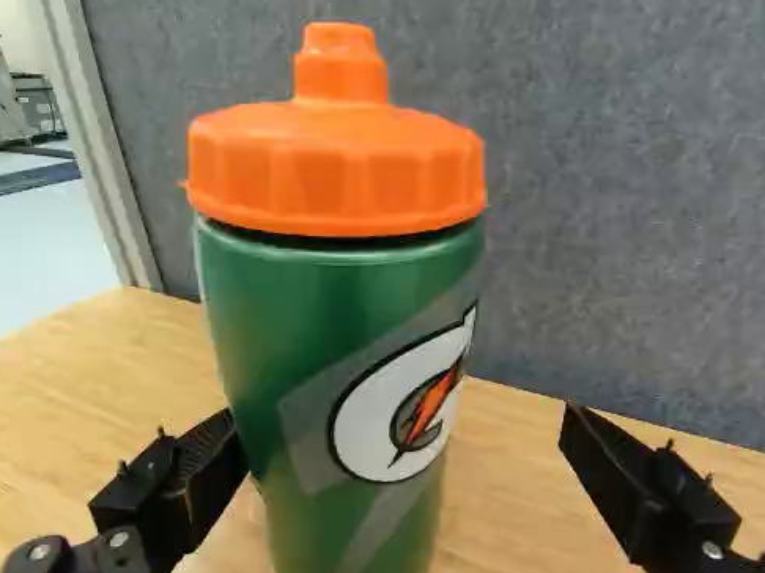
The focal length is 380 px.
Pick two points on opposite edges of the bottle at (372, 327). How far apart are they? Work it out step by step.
Physical size ≈ 6.4 cm
Endpoints: (213, 337), (472, 321)
Apparent size = √((472 - 213)² + (337 - 321)²) = 259 px
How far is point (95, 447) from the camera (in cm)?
24.3
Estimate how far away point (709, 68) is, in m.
0.203
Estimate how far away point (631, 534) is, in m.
0.122
